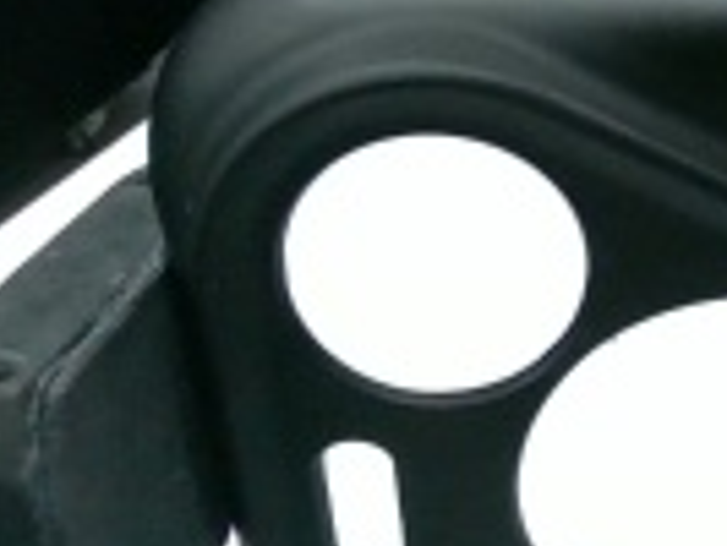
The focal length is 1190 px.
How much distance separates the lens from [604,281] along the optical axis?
0.072 metres

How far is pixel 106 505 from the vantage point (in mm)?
75

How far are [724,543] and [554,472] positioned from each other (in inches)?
0.52

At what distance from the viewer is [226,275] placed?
7.6 cm

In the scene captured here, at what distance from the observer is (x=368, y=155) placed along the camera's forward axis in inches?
2.79

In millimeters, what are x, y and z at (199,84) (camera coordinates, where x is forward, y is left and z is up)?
(74, 9, 11)

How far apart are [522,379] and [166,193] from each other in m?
0.025

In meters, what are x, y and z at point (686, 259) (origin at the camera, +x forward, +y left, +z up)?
(0.071, -0.019, 0.001)

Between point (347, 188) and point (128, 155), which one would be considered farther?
point (128, 155)

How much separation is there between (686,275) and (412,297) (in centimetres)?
1.7

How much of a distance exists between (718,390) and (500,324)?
0.59 inches

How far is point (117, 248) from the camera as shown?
8.1 cm

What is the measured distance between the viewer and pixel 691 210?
69 millimetres

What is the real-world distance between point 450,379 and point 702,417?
0.017 metres

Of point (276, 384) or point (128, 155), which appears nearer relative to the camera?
point (276, 384)

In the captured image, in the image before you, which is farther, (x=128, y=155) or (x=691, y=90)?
(x=128, y=155)

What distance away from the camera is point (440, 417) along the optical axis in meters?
0.079

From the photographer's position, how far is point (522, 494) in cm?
8.1

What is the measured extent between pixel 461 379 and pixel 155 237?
2.2 centimetres

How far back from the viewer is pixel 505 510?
0.269 ft

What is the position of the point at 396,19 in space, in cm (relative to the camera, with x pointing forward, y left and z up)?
(7.0, -0.2, 1.5)
